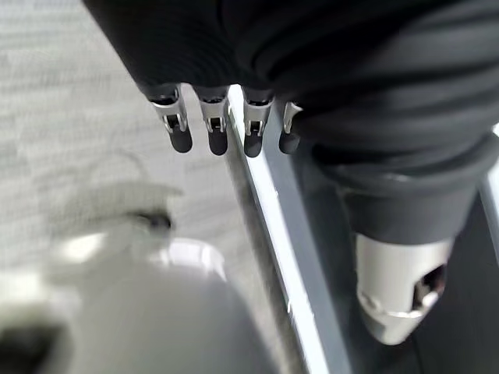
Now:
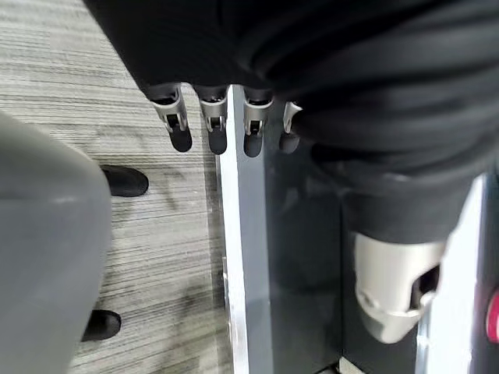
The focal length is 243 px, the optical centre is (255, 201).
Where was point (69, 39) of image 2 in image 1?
[129, 186]
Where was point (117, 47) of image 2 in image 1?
on the gripper
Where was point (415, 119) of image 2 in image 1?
on the gripper
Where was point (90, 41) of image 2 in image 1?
[146, 181]
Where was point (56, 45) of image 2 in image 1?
[120, 194]
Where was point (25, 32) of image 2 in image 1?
[92, 192]
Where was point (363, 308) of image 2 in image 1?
on the gripper
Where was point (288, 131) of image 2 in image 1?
on the gripper
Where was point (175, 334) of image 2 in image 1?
out of view
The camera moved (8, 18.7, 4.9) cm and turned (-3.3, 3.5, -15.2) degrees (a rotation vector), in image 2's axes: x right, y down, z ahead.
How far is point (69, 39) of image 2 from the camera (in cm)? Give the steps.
Same point in image 1: (129, 186)
Lens distortion: small
Without the rotation = (129, 186) rotated by (3.3, -3.5, 15.2) degrees = (119, 135)
Shift in y = 135 - 39 = 96 px
Pixels from centre = 135 - 201 = -66 px
Depth = (focal length × move down - pixels from centre × move ahead) / shift = (243 × 18.7 - (-66) × 4.9) / 96 = (4544.1 - (-323.4)) / 96 = 4867.5 / 96 = 50.7 cm
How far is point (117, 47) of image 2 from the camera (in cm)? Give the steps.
Same point in image 1: it moves with the camera, so can't triangulate
Depth ≈ 7.2 cm
